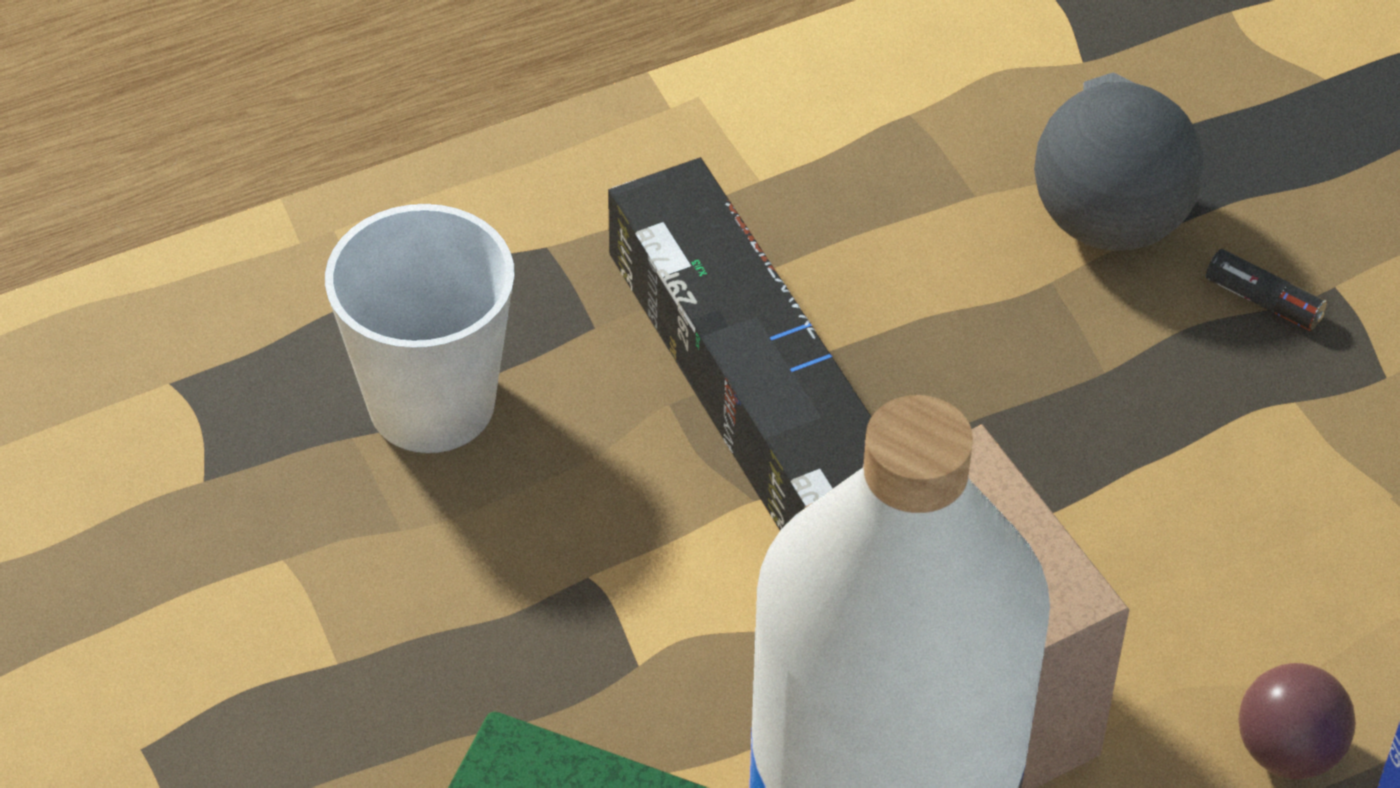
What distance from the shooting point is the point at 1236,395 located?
4.249ft

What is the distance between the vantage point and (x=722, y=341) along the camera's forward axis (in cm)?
125.6

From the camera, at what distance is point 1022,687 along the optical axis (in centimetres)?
93.7

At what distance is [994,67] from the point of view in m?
1.412

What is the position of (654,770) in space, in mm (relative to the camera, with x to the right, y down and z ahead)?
(-17, 137, 1147)

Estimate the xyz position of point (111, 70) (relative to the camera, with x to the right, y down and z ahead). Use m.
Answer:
(-0.440, -0.242, 2.357)

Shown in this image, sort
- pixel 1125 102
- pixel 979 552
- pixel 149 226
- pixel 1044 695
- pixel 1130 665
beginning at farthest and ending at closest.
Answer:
1. pixel 149 226
2. pixel 1125 102
3. pixel 1130 665
4. pixel 1044 695
5. pixel 979 552

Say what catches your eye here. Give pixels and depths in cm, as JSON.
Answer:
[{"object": "bottle", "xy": [899, 624], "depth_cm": 90.7}, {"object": "cup", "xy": [420, 299], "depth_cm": 127.9}]

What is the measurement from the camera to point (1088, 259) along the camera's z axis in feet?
4.399

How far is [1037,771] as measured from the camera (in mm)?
1166

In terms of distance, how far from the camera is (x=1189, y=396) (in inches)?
50.97

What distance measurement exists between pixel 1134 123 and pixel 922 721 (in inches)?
17.43

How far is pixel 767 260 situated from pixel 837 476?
0.113 m

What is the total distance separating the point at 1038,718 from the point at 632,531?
7.79 inches

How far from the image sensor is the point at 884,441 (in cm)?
88.5

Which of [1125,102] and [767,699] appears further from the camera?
[1125,102]

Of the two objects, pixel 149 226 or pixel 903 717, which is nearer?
pixel 903 717

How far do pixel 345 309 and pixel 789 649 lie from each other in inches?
14.63
